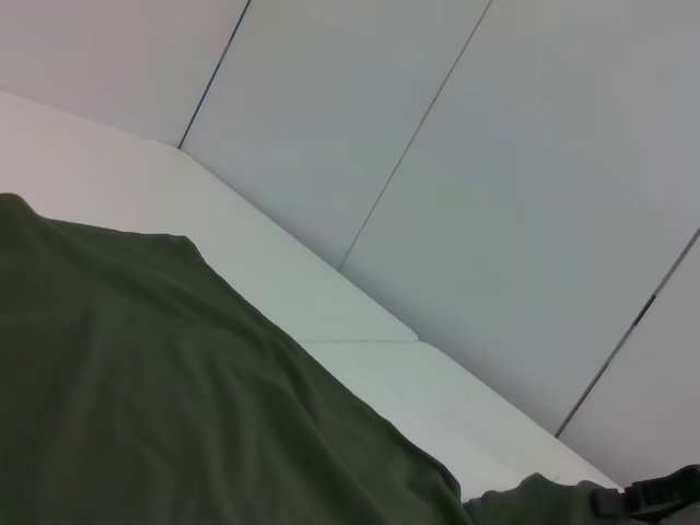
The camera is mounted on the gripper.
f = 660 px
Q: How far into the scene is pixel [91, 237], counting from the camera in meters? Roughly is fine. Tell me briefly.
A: 0.59m from the camera.
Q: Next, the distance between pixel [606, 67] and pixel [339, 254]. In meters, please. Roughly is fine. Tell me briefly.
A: About 0.44m apart.
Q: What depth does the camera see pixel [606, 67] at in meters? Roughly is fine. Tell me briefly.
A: About 0.84m.
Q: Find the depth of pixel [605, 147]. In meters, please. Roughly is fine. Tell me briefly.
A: Depth: 0.83m.
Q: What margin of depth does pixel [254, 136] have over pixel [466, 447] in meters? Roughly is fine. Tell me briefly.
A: Approximately 0.49m.
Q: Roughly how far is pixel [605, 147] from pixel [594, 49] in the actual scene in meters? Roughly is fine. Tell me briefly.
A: About 0.13m, straight-line.
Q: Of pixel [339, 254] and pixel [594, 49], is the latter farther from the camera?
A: no
